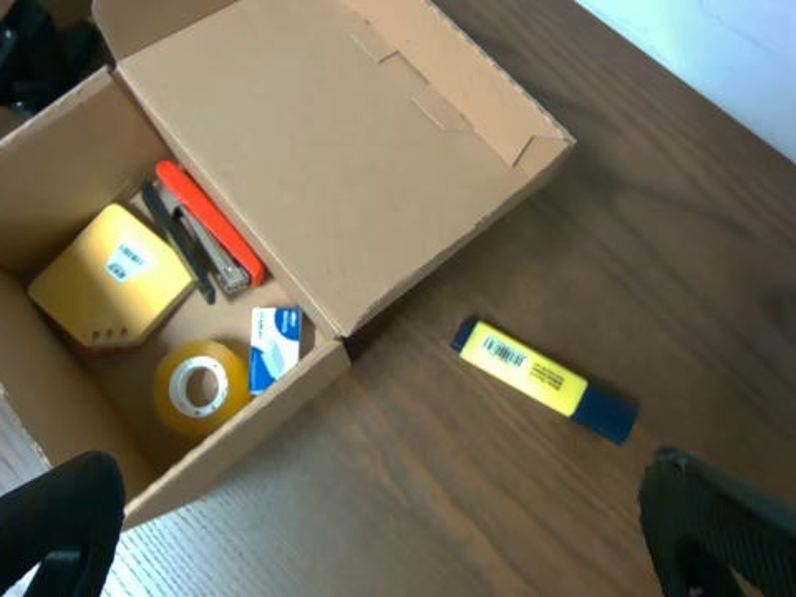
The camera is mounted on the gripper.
Is the tool tip closer to the tape roll or the box at (364, 141)? Answer in a sentence. -> The box is the nearer one.
Work out how far left or right the yellow highlighter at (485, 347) is from the claw. Tell me briefly. -> 0.066 meters right, roughly.
how far ahead along the gripper direction is the yellow highlighter
Tell me briefly. -> Approx. 0.214 meters.
